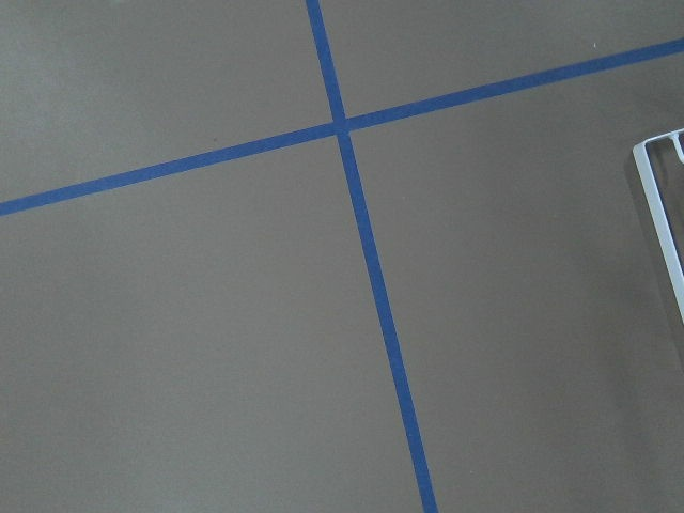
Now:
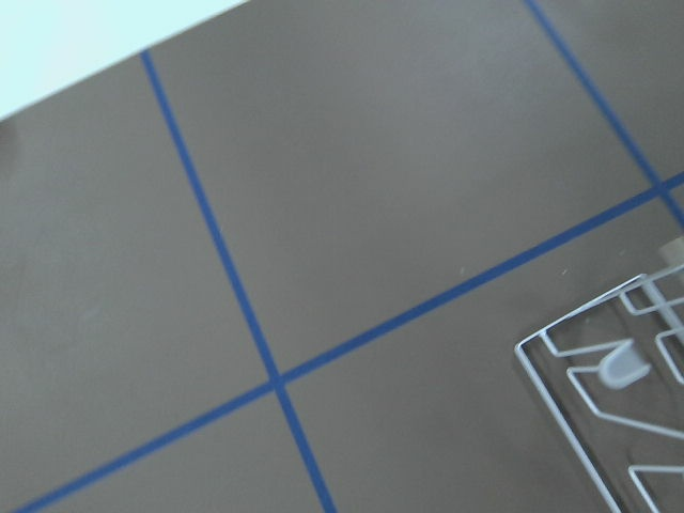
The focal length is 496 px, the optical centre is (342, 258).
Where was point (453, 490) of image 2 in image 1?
[516, 284]
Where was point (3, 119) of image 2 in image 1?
out of view
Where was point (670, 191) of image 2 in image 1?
out of view
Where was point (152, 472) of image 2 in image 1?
[178, 195]
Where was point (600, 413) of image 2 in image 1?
out of view
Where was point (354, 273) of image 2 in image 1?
[462, 16]
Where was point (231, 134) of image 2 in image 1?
out of view
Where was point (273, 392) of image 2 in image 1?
[333, 136]
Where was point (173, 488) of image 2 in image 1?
[200, 217]
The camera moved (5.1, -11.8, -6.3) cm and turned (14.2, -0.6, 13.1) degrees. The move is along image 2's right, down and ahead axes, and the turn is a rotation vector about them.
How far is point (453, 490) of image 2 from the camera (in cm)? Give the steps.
In image 1: (516, 284)
Lens distortion: small
With the camera's turn undone = (516, 284) rotated by (-14.2, 0.6, -13.1) degrees = (544, 367)
Parallax in y = 367 - 490 = -123 px
Pixels from centre = 367 - 258 = 109 px
Depth = (focal length · move down - pixels from centre · move ahead) / parallax = (496 · (-11.8) - 109 · (-6.3)) / (-123) = (-5852.8 - (-686.7)) / (-123) = -5166.1 / (-123) = 42.0 cm
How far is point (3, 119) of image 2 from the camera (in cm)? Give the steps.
In image 1: out of view, so can't triangulate
Estimated depth ≈ 56.4 cm
